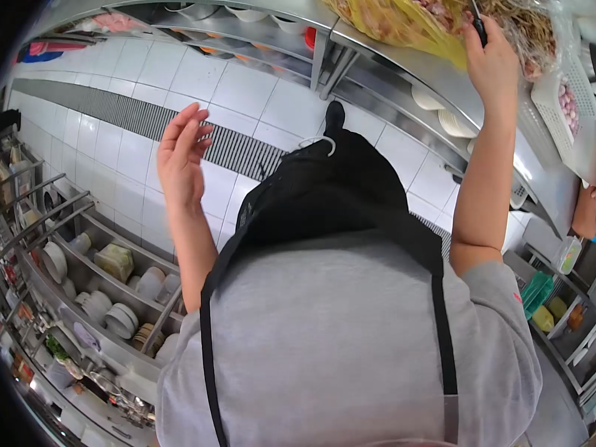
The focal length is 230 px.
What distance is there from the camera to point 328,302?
163 millimetres

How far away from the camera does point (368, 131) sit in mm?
1060

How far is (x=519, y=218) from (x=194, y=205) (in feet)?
7.051

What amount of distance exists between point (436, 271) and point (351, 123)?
1.056 metres

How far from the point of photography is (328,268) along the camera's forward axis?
0.183 m

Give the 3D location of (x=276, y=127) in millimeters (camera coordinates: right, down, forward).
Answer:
(-120, -485, 1092)

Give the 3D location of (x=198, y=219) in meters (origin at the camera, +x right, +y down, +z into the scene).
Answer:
(-0.132, -0.005, 0.283)

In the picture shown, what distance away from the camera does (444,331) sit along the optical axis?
118mm

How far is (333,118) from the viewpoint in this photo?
40.32 inches

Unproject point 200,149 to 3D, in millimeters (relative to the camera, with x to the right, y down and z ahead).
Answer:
(-134, -98, 280)

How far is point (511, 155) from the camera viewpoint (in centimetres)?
16.2

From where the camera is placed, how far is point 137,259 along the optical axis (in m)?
1.155

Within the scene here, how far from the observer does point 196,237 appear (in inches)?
11.11

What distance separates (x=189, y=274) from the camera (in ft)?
0.954
